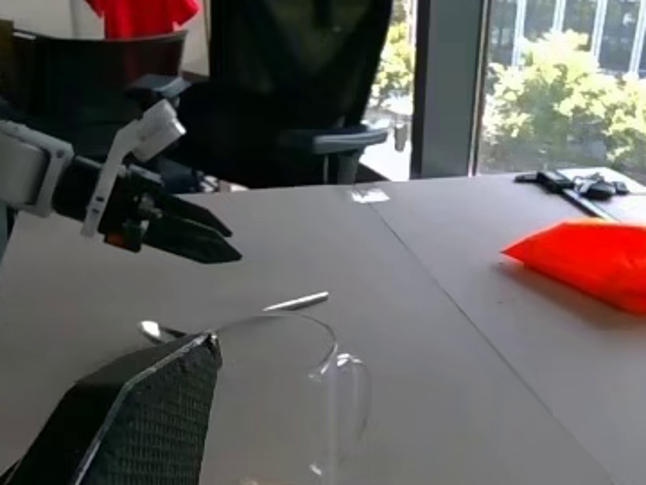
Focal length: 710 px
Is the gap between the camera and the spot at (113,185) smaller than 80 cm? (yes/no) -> Yes.
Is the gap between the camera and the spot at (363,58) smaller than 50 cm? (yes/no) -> No.
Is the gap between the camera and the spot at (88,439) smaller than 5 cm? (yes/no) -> No.
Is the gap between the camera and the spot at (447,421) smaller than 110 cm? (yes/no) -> Yes.
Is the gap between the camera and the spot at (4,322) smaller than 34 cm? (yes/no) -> No.
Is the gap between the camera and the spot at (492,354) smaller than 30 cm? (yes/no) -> No.
